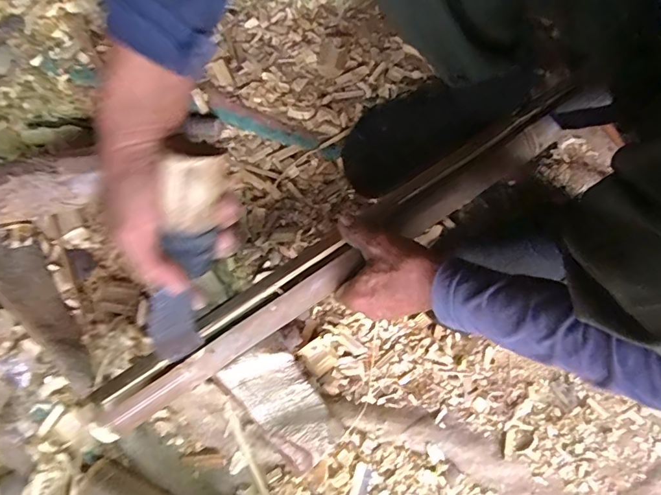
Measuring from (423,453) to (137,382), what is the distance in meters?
0.32

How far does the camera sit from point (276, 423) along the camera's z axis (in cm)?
49.7

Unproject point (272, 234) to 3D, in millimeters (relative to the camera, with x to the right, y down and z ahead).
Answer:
(-70, -16, 586)

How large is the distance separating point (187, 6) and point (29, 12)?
0.48 m

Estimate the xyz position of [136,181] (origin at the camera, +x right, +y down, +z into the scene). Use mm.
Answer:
(-130, -44, 326)

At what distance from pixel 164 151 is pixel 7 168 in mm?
318

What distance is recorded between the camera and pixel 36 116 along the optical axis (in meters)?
0.61

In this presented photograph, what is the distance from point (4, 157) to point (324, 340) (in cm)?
45.6

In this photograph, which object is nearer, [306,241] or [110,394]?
[110,394]

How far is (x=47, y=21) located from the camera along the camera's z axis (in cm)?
63.9

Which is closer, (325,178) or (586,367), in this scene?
(586,367)

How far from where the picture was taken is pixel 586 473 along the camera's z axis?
1.707 feet

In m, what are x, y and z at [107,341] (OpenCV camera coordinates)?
(-0.257, 0.109, 0.560)

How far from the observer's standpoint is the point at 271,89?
616mm

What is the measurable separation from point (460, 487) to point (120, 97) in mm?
509

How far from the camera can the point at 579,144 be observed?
58.4 centimetres

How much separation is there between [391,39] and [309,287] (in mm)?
365

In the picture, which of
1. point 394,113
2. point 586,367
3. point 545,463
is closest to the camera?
point 586,367

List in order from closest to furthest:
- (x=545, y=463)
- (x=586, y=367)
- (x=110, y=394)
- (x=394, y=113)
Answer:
(x=586, y=367), (x=110, y=394), (x=545, y=463), (x=394, y=113)

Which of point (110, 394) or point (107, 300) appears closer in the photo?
point (110, 394)

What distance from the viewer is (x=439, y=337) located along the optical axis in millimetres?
552

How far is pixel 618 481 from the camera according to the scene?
518 millimetres

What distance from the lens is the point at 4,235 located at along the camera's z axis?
0.59m
